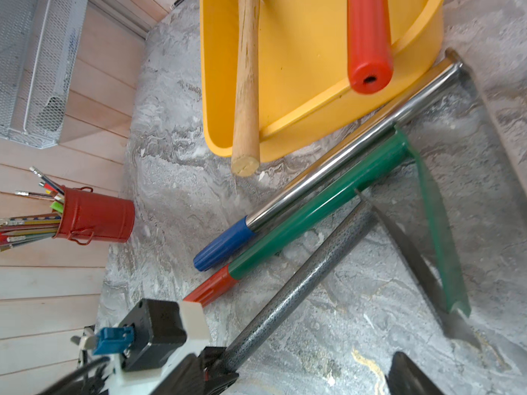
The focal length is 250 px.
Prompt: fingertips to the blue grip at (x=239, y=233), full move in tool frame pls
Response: 72 millimeters to the left, 60 millimeters down and 208 millimeters forward

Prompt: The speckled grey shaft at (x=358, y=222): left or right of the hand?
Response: right

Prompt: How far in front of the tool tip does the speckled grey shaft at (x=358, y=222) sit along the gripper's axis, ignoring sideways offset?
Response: about 135 millimeters

